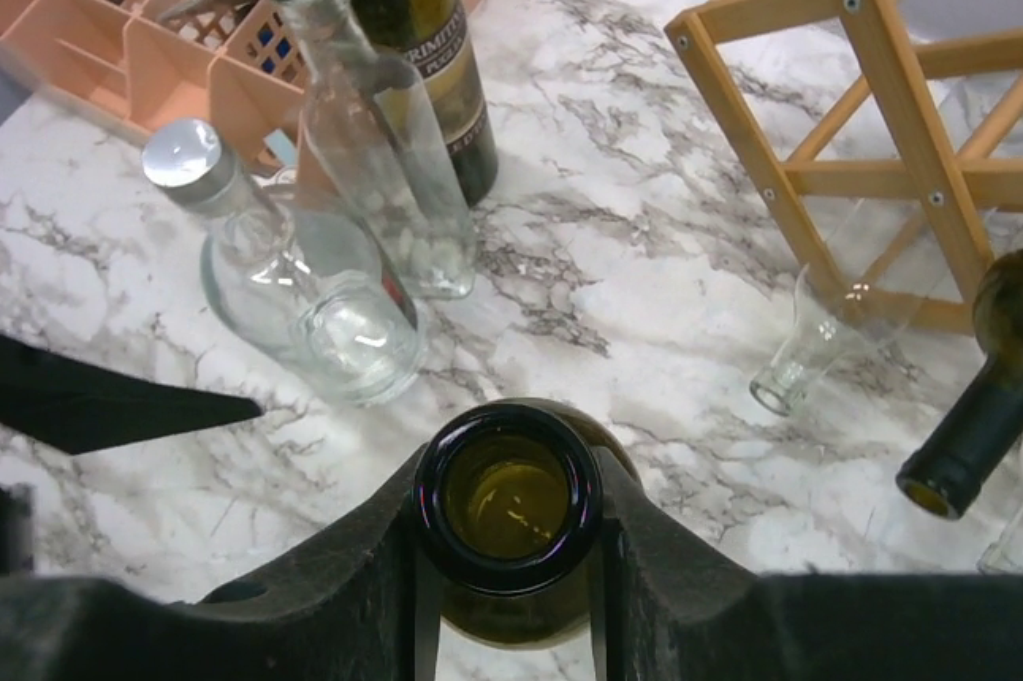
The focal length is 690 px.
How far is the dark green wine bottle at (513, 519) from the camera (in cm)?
11.4
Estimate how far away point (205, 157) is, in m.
0.269
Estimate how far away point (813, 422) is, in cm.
45.1
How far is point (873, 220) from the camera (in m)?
0.422
